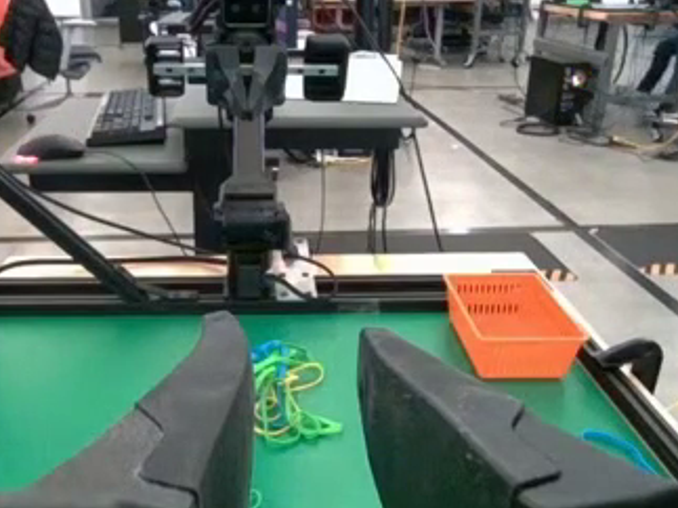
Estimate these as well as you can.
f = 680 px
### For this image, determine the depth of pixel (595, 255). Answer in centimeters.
304.4

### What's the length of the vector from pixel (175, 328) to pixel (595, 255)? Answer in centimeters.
258.0

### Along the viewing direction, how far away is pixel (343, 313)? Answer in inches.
33.2

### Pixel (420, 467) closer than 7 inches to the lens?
yes

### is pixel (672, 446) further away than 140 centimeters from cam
no

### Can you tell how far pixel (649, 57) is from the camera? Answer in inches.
202.0

